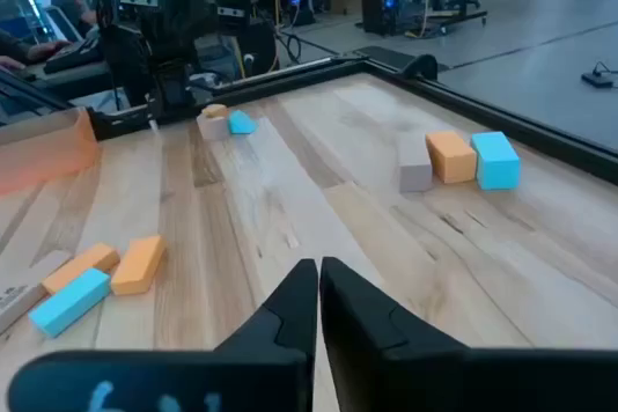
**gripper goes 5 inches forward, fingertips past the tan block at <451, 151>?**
no

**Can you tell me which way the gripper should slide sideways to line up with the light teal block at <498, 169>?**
right

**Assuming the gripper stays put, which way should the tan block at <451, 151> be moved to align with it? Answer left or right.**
left

